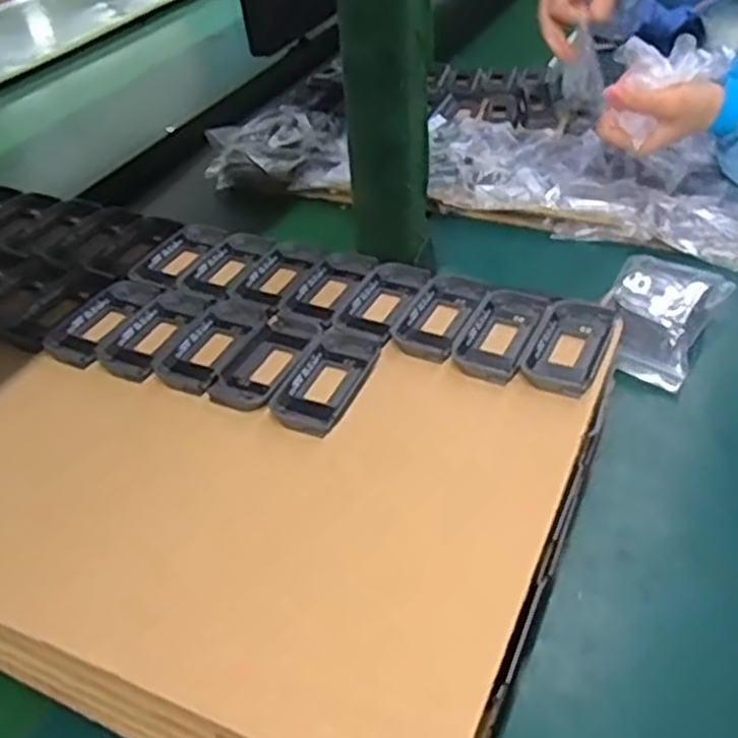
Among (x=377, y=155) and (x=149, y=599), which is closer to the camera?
(x=149, y=599)

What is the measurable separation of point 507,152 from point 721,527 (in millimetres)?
407

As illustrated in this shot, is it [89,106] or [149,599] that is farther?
[89,106]

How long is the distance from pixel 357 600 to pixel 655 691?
0.515 ft

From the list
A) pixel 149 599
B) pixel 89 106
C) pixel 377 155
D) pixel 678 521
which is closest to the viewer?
pixel 149 599

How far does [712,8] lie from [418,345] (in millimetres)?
907

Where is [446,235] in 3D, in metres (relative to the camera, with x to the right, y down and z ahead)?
(0.068, -0.118, 0.688)

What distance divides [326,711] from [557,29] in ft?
2.242

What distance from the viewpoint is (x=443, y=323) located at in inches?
18.30

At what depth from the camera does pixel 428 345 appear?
0.444 metres

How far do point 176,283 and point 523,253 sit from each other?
304mm

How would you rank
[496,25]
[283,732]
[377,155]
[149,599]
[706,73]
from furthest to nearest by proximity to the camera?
[496,25]
[706,73]
[377,155]
[149,599]
[283,732]

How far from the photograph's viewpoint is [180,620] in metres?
0.327

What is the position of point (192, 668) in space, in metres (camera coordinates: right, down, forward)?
(-0.069, 0.118, 0.308)

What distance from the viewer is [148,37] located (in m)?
1.161

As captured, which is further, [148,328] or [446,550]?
[148,328]

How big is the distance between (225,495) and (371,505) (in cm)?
7.2

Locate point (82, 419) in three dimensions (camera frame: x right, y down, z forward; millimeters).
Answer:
(-155, 27, 423)

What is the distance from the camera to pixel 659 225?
628mm

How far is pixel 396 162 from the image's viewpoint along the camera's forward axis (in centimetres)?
50.3

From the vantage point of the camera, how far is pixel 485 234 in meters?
0.684

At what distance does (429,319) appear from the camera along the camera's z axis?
466 millimetres

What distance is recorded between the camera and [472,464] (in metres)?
0.383
